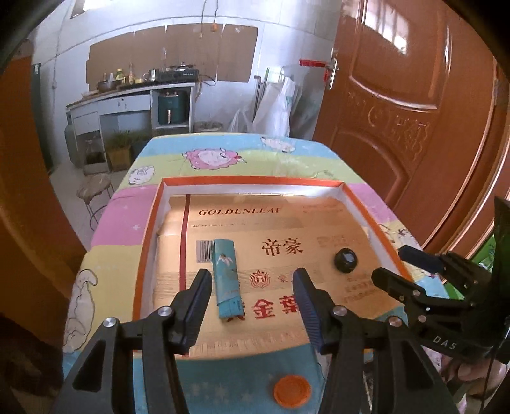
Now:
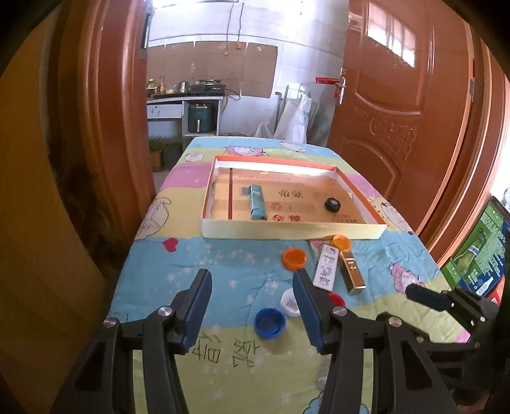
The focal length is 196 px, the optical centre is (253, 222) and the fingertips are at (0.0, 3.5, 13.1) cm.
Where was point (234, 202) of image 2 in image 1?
[189, 278]
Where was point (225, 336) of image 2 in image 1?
out of view
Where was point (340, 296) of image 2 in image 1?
out of view
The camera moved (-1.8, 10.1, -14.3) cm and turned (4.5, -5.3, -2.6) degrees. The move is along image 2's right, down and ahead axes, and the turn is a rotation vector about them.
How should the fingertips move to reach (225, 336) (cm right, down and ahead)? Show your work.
In image 1: out of view, so can't triangulate
Depth by eye ≈ 16.1 cm
Right of the camera ≈ -2.6 cm
Down from the camera ≈ 10.7 cm
From the fingertips = (right, down, depth) - fingertips = (-2.6, 10.7, 16.1) - (0.0, 3.5, 13.1) = (-2.6, 7.2, 3.0) cm
Between the fingers? no
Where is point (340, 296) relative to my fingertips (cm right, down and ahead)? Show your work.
In image 1: out of view, so can't triangulate
Depth by eye ≈ 19.4 cm
Right of the camera ≈ 9.8 cm
Down from the camera ≈ 8.3 cm
From the fingertips = (right, down, depth) - fingertips = (9.8, 8.3, 19.4) - (0.0, 3.5, 13.1) = (9.8, 4.8, 6.3) cm
Between the fingers? no
